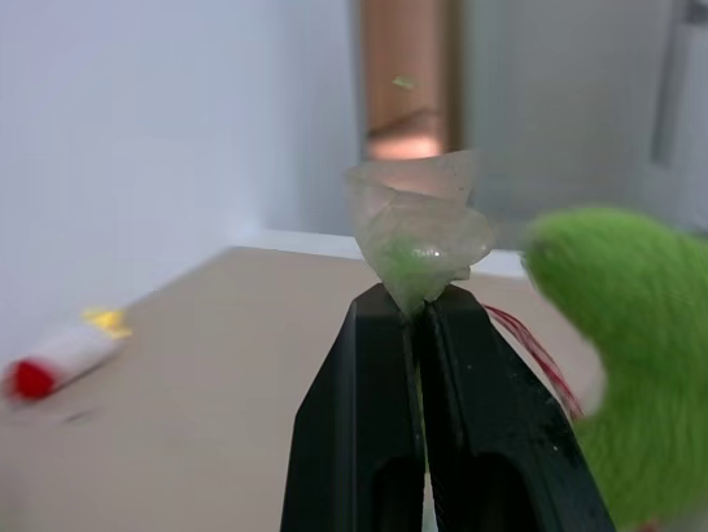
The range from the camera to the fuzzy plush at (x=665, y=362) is 112mm.
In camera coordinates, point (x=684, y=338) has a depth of 110mm.
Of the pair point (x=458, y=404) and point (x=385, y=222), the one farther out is point (x=385, y=222).
